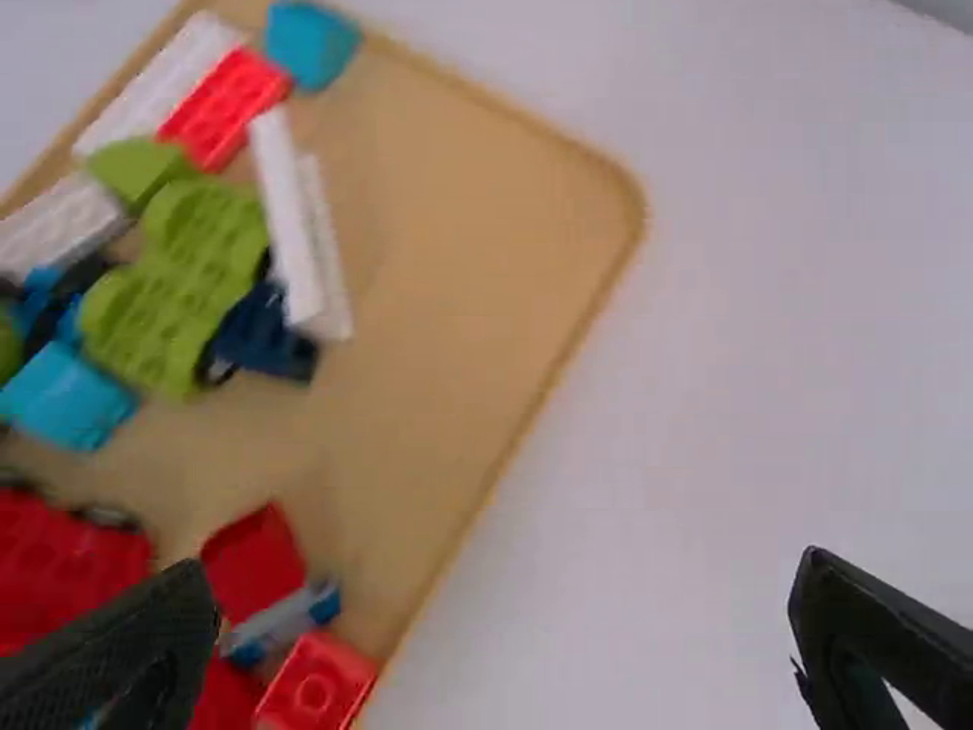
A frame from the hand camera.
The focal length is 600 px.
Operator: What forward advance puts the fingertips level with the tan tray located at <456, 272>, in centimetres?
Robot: 20.7
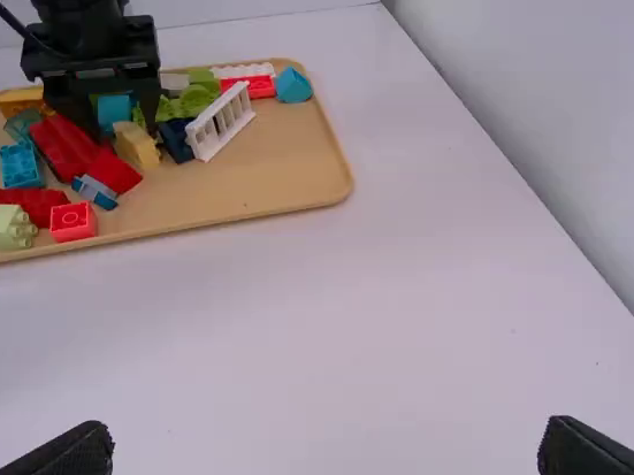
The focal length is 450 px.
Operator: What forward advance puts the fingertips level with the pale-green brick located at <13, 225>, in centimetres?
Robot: 29.3
